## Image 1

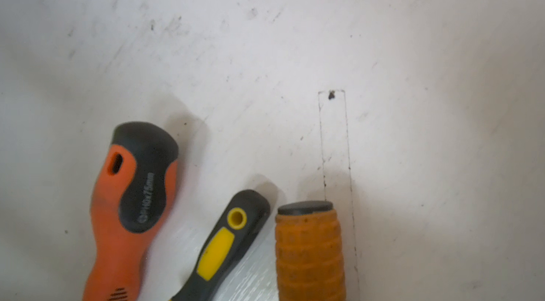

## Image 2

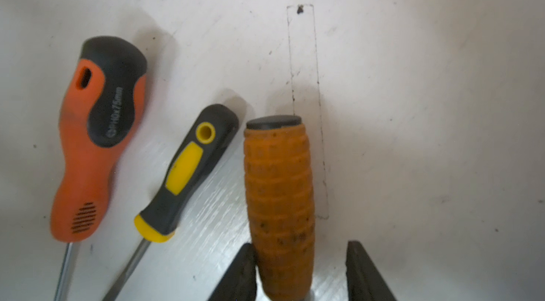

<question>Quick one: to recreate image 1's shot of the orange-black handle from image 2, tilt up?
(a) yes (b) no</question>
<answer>(a) yes</answer>
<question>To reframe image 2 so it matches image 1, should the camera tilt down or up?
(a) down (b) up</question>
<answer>(b) up</answer>
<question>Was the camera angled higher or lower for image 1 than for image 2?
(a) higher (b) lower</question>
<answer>(a) higher</answer>
